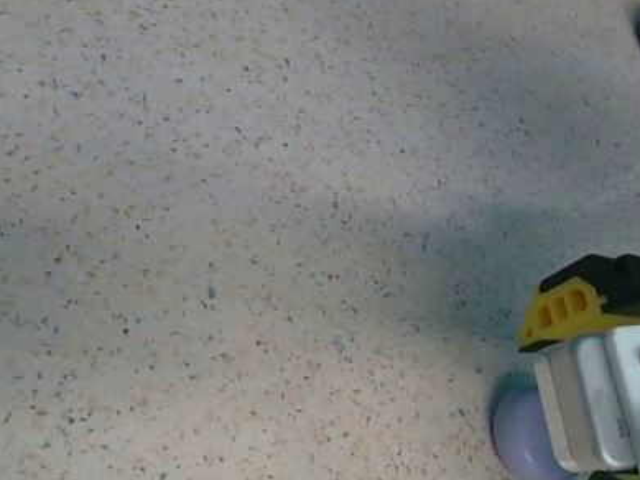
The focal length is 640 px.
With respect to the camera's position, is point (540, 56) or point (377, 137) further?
point (540, 56)

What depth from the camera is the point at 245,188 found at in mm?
301

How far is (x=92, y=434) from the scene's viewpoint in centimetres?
22.4

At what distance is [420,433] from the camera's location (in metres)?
0.296

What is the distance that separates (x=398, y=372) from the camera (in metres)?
0.304

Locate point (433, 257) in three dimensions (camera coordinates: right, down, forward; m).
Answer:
(0.059, 0.009, 0.343)

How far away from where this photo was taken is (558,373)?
0.214 metres

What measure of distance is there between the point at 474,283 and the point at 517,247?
4.6cm

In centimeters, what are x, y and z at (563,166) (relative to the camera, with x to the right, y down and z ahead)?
(15.6, -4.7, 43.1)

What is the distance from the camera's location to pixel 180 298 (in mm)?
263

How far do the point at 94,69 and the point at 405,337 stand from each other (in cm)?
19.1

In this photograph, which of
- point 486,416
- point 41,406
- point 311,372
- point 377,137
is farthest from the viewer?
point 377,137

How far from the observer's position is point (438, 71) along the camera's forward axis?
40.6 cm

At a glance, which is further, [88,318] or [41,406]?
[88,318]

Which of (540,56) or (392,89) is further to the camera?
(540,56)

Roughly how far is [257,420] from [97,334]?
0.241 ft

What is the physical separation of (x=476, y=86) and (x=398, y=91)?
6.6 cm

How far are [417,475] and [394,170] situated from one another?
0.519 feet

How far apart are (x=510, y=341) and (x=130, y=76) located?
235 millimetres

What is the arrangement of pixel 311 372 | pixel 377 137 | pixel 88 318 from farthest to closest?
pixel 377 137, pixel 311 372, pixel 88 318

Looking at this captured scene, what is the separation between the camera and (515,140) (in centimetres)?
41.8

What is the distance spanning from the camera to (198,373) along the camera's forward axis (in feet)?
0.832

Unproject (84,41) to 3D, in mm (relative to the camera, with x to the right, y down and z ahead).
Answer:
(-107, -91, 287)
